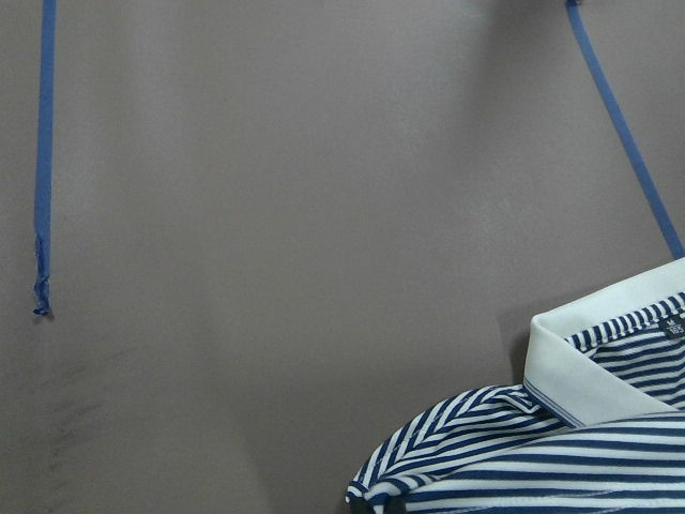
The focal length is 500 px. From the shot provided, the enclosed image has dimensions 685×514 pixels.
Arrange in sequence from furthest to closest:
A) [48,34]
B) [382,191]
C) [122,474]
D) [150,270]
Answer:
[48,34], [382,191], [150,270], [122,474]

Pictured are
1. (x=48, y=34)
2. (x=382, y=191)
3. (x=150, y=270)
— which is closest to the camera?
(x=150, y=270)

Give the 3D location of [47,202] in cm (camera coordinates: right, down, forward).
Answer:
(-18.8, -3.6, 31.5)

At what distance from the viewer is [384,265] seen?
31.3 centimetres

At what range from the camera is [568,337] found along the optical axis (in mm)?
289

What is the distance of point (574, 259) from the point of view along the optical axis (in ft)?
1.052

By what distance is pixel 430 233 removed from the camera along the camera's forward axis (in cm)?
32.2

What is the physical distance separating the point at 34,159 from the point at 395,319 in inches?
10.12

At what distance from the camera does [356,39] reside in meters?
0.376

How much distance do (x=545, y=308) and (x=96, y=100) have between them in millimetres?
330

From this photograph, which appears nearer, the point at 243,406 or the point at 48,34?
the point at 243,406

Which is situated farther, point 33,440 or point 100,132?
point 100,132

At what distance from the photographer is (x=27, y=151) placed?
328mm

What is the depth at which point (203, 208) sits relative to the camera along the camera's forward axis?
1.050 feet

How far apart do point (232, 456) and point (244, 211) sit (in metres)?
0.147

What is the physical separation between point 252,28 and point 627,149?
288 mm

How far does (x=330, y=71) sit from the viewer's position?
36.4 cm

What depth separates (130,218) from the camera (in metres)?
0.315

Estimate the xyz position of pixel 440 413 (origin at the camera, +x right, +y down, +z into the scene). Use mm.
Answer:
(54, 85, 276)

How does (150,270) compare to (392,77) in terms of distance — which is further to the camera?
(392,77)

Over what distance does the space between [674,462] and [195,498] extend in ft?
0.763

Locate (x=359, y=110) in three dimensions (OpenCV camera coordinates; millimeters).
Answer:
(11, -106, 353)

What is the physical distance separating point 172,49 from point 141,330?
208 millimetres
